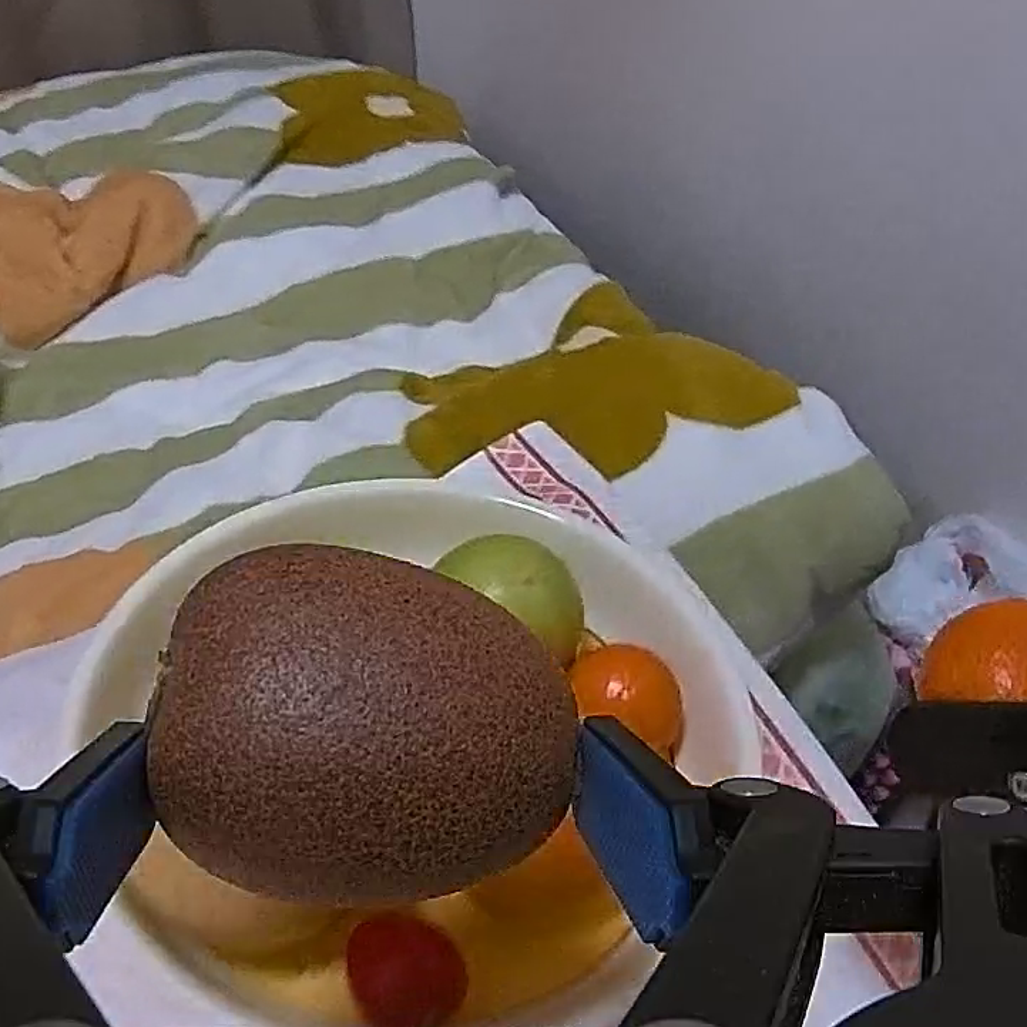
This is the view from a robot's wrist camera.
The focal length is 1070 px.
Which vertical line of a 3x3 composition grid lies farther from the kiwi: right or left?
right
Reading the picture downward from its upper edge, which comes last, the kiwi or the cherry tomato at [406, 970]?
the cherry tomato
